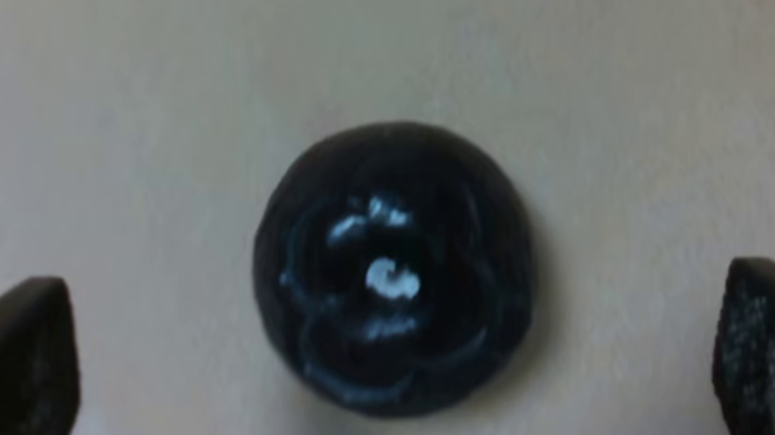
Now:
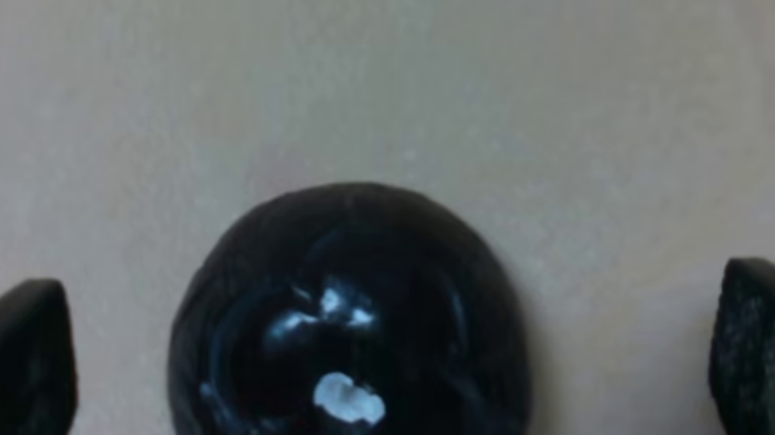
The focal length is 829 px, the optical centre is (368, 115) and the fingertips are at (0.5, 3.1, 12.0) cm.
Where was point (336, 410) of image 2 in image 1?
[383, 289]
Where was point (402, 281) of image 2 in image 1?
[430, 187]
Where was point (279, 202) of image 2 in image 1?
[332, 138]
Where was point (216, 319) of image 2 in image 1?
[289, 226]
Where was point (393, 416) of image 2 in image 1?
[426, 289]
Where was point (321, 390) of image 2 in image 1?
[371, 272]
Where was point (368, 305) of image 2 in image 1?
[404, 206]
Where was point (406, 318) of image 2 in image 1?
[434, 215]
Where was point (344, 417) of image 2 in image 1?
[389, 294]
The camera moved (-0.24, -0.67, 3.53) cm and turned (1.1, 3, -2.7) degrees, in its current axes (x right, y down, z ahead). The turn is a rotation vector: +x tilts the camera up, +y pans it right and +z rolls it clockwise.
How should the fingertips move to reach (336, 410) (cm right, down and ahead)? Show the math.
In image 1: (383, 289)
Lens distortion: small
Without the rotation = (383, 289) rotated by (-1.1, -3, 2.7) degrees = (331, 305)
Disparity in y = 305 - 410 = -105 px
Pixels from centre = 305 - 115 = 190 px
Depth = (focal length * move down - pixels from centre * move ahead) / disparity = (829 * (-0.67) - 190 * 3.53) / (-105) = (-555.43 - 670.7) / (-105) = -1226.13 / (-105) = 11.7 cm
Right of the camera = (x - centre x) * depth / focal length = (336 - 368) * 11.7 / 829 = -0.5 cm
Down from the camera = (y - centre y) * depth / focal length = (410 - 115) * 11.7 / 829 = 4.2 cm
Offset = (right, down, depth) - fingertips = (-0.5, 4.2, 11.7) - (0.5, 3.1, 12.0) = (-1.0, 1.1, -0.3) cm
Between the fingers? yes
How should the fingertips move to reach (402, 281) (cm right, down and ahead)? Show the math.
In image 1: (430, 187)
Lens distortion: small
Without the rotation = (430, 187) rotated by (-1.1, -3, 2.7) degrees = (383, 205)
Disparity in y = 205 - 281 = -76 px
Pixels from centre = 205 - 115 = 90 px
Depth = (focal length * move down - pixels from centre * move ahead) / disparity = (829 * (-0.67) - 90 * 3.53) / (-76) = (-555.43 - 317.7) / (-76) = -873.13 / (-76) = 11.5 cm
Right of the camera = (x - centre x) * depth / focal length = (402 - 368) * 11.5 / 829 = 0.5 cm
Down from the camera = (y - centre y) * depth / focal length = (281 - 115) * 11.5 / 829 = 2.3 cm
Offset = (right, down, depth) - fingertips = (0.5, 2.3, 11.5) - (0.5, 3.1, 12.0) = (0.0, -0.8, -0.5) cm
Between the fingers? yes
